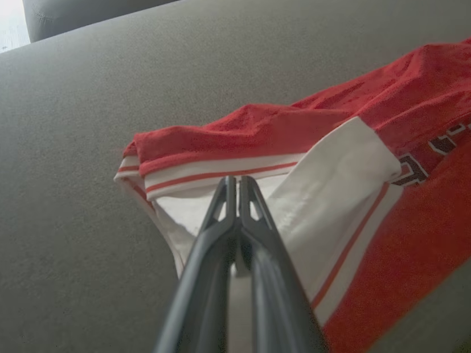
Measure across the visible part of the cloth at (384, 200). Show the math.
Physical size: about 17.4 cm
Opposite edges: (348, 81), (416, 301)
Size in the image = sqrt((416 - 348)^2 + (301 - 81)^2) = 230 px
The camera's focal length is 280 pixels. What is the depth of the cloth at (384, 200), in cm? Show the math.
Distance from the camera = focal length * physical size / size in the image = 280 * 17.4 / 230 = 21.2 cm
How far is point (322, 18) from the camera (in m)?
0.334
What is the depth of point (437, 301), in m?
0.178
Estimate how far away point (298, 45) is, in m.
0.298
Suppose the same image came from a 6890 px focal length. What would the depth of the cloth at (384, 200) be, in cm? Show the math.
Distance from the camera = focal length * physical size / size in the image = 6890 * 17.4 / 230 = 521.2 cm
